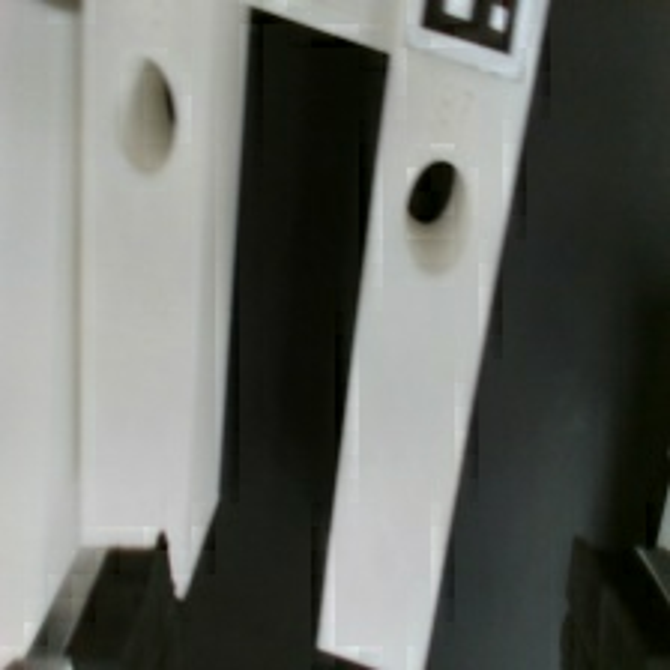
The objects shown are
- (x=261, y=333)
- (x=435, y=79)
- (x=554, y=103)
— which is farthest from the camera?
(x=261, y=333)

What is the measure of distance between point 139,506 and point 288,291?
0.056 meters

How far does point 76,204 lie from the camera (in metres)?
0.121

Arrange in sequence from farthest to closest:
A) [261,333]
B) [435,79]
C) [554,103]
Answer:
[261,333] → [554,103] → [435,79]

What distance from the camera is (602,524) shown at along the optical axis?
0.513ft

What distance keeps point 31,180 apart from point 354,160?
3.31 inches

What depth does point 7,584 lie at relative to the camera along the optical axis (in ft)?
0.451

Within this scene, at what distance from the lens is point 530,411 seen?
15.1 cm

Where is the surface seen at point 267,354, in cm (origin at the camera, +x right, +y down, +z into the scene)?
(-2.4, 0.5, 15.5)

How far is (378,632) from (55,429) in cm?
9.6

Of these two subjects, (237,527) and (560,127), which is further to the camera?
(237,527)

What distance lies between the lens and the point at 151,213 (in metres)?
0.117

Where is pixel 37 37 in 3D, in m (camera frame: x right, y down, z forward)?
(-0.070, -0.038, 0.109)

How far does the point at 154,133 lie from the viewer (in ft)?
0.412

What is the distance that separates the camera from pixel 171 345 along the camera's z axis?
0.124 m

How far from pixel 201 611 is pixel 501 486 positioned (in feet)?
0.364

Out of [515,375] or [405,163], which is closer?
[405,163]

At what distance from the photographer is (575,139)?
0.441ft

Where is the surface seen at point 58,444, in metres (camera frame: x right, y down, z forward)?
(-0.079, 0.018, 0.133)

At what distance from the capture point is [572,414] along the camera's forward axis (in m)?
0.150

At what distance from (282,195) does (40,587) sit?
97 mm

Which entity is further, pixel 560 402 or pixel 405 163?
pixel 560 402

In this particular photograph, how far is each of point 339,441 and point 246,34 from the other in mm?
77
